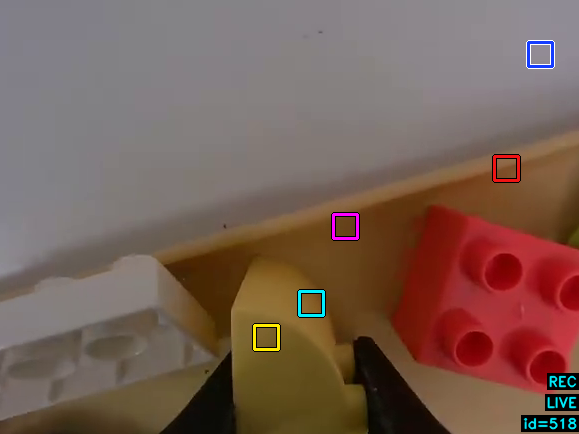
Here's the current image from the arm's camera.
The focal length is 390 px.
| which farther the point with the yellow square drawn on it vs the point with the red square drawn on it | point with the red square drawn on it |
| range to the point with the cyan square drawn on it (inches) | 3.3 |
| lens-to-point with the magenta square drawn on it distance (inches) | 3.7 |
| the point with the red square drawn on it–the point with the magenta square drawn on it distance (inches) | 1.7 |
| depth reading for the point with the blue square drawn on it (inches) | 3.6 |
